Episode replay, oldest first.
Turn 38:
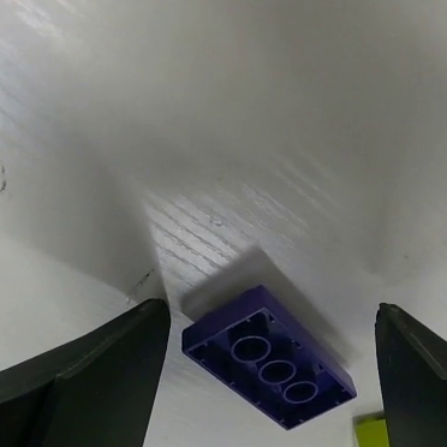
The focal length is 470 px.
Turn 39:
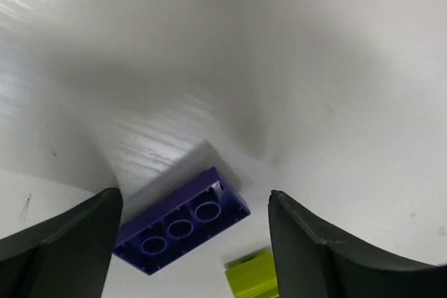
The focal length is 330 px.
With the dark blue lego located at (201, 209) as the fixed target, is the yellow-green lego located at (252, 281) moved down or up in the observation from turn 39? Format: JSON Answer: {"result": "up"}
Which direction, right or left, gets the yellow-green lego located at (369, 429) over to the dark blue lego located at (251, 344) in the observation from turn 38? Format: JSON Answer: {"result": "left"}
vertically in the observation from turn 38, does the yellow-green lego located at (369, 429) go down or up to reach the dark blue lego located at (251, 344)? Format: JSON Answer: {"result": "up"}
